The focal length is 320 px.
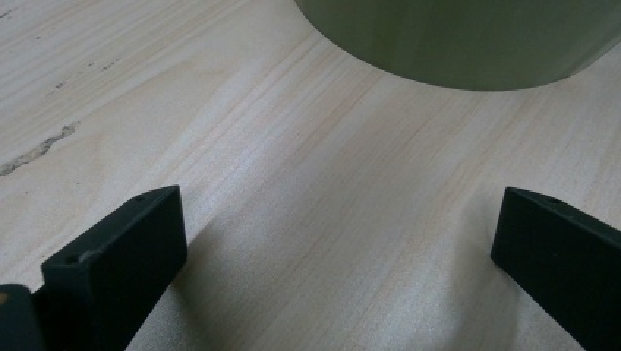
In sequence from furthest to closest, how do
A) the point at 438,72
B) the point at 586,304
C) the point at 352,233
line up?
the point at 438,72 → the point at 352,233 → the point at 586,304

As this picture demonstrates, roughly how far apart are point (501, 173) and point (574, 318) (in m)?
0.055

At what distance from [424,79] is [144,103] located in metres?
0.110

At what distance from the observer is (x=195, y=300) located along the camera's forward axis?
3.58 inches

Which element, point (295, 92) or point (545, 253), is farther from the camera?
point (295, 92)

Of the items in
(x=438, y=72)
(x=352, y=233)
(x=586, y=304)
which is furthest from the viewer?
(x=438, y=72)

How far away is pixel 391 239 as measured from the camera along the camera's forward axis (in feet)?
0.327

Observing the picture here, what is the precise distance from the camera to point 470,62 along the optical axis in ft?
0.375

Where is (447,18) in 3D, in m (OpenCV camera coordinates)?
(0.044, -0.051, 0.102)

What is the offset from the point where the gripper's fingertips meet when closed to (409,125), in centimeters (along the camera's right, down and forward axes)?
(2.7, -2.6, 0.5)

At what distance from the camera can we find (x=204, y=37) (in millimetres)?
140

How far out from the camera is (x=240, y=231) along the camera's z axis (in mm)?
100

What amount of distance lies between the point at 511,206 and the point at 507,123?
0.053m

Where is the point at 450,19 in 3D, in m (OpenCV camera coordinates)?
(0.045, -0.050, 0.102)

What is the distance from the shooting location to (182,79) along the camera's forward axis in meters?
0.128

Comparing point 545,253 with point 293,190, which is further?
point 293,190

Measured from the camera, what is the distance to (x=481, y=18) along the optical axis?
3.88 inches

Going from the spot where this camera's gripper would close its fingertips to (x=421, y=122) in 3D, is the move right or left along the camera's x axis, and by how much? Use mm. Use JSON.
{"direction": "right", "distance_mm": 32}

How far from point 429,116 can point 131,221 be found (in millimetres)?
105

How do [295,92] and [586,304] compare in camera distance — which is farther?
[295,92]

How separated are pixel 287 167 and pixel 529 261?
0.074 m

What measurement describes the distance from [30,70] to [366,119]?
5.47 inches

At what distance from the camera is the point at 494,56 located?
11.1cm

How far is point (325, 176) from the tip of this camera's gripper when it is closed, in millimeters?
10

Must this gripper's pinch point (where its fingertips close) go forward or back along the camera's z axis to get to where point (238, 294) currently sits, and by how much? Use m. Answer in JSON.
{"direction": "back", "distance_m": 0.022}

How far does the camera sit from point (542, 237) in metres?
0.073

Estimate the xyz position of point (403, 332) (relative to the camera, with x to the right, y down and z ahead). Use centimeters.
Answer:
(2.6, 4.4, 8.8)
